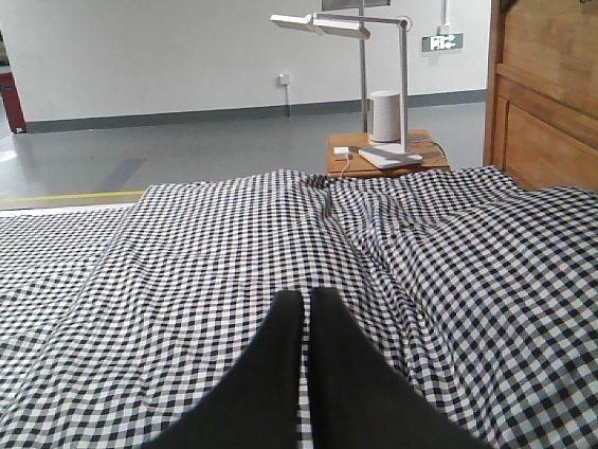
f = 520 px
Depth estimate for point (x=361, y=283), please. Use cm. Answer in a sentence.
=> Point (x=361, y=283) lies at roughly 90.7 centimetres from the camera.
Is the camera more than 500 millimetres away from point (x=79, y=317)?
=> Yes
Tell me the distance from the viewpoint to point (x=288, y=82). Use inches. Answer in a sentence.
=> The estimated depth of point (x=288, y=82) from the camera is 181.9 inches.
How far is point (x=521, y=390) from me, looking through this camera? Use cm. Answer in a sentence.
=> Seen from the camera, point (x=521, y=390) lies at a depth of 59.6 centimetres.
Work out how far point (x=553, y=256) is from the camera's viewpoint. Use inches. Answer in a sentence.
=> From the viewpoint of this photo, point (x=553, y=256) is 28.0 inches away.
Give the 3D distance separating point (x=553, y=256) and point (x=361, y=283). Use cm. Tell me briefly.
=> Straight-line distance, point (x=553, y=256) to point (x=361, y=283): 31.2 centimetres.
